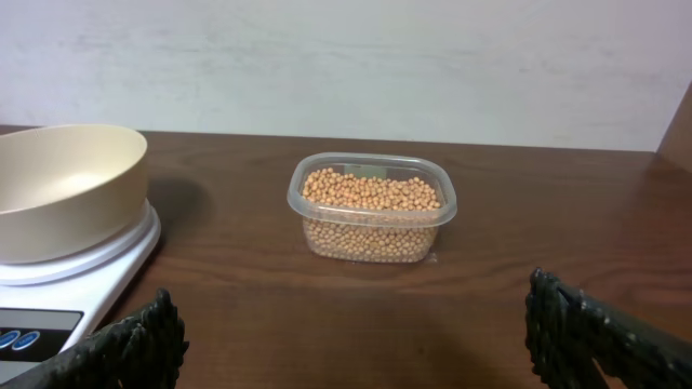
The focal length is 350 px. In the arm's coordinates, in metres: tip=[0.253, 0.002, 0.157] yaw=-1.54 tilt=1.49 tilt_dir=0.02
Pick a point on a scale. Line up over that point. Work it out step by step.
Scale: pixel (61, 292)
Spot straight below the gripper: below the picture
Gap right in the picture: about -0.218 m
Gap up in the picture: about 0.136 m
Picture right, in the arm's axes = (cos(yaw), sin(yaw)) = (cos(-1.54), sin(-1.54)) = (0.031, -1.000)
Picture up, in the arm's axes = (-sin(yaw), cos(yaw)) = (1.000, 0.031)
Move = gap right * picture right + gap up * picture up = -0.218 * (0.031, -1.000) + 0.136 * (1.000, 0.031) = (0.129, 0.222) m
Target = tip + move = (0.253, 0.002) + (0.129, 0.222) = (0.382, 0.224) m
Length of the move = sqrt(0.129^2 + 0.222^2) = 0.257 m
Lined up already (within 0.02 m)? 0.257 >= 0.02, so no
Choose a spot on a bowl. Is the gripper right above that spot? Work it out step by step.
Bowl: pixel (72, 166)
Spot straight below the gripper: below the picture
Gap right in the picture: about -0.281 m
Gap up in the picture: about 0.266 m
Picture right, in the arm's axes = (cos(yaw), sin(yaw)) = (cos(-1.54), sin(-1.54)) = (0.031, -1.000)
Picture up, in the arm's axes = (-sin(yaw), cos(yaw)) = (1.000, 0.031)
Move = gap right * picture right + gap up * picture up = -0.281 * (0.031, -1.000) + 0.266 * (1.000, 0.031) = (0.257, 0.289) m
Target = tip + move = (0.253, 0.002) + (0.257, 0.289) = (0.510, 0.291) m
Length of the move = sqrt(0.257^2 + 0.289^2) = 0.387 m
Lined up (within 0.02 m)? 0.387 >= 0.02, so no
